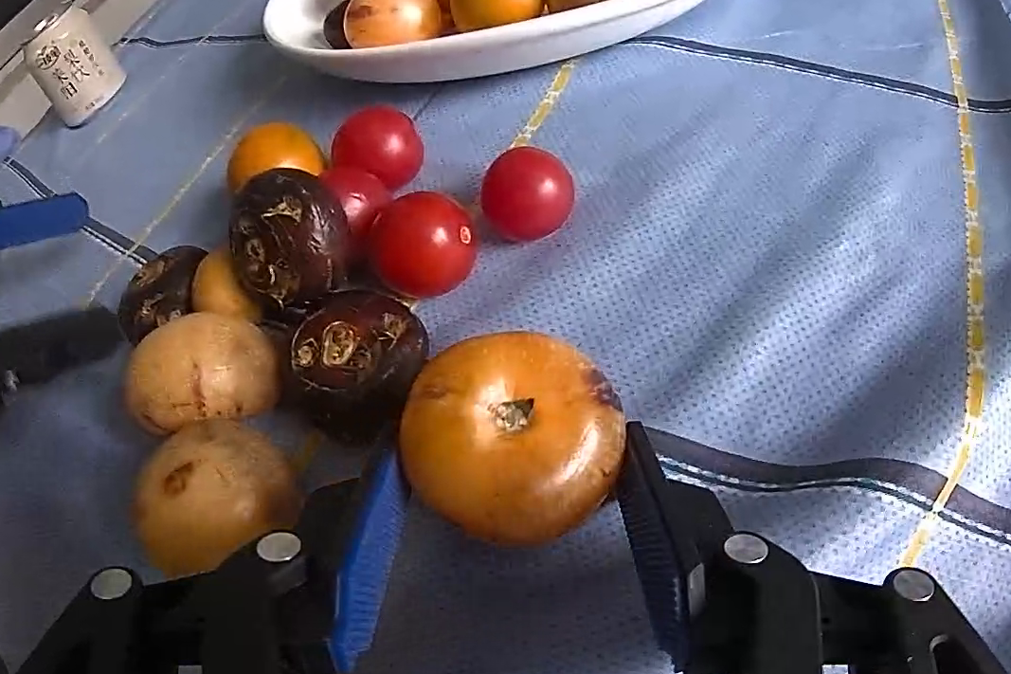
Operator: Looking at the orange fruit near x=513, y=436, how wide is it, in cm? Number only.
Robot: 4.3
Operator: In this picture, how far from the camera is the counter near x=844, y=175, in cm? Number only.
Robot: 16.2
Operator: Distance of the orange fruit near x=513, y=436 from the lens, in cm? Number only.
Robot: 10.1
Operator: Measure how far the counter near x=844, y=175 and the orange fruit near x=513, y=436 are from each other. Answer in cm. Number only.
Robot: 13.7
